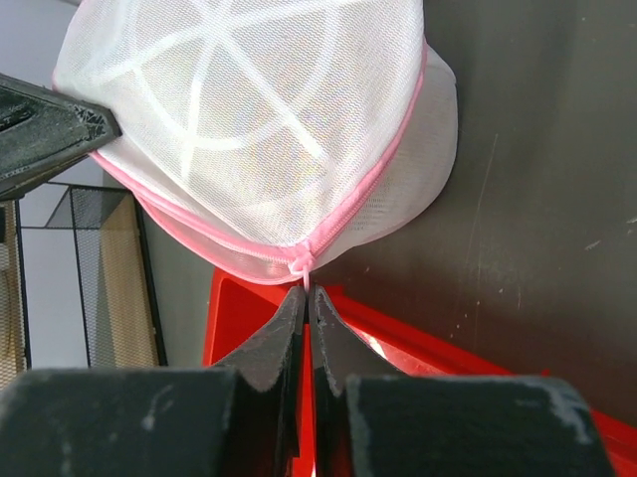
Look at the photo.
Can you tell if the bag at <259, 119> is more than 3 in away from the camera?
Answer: Yes.
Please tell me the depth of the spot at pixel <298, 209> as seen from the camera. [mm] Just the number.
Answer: 149
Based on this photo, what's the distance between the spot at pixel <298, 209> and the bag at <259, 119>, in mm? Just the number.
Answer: 39
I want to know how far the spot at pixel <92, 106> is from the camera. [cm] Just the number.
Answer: 17.2
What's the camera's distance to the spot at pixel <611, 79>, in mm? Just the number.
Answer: 191
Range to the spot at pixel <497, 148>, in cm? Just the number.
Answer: 22.9
